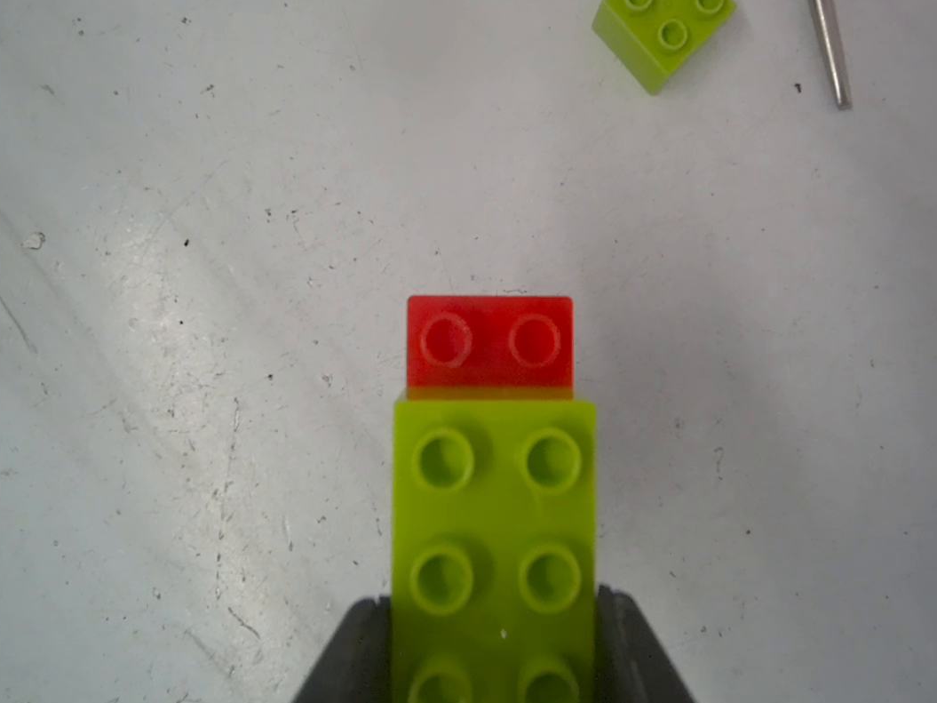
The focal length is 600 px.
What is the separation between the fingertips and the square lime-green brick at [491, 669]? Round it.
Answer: About 1 centimetre.
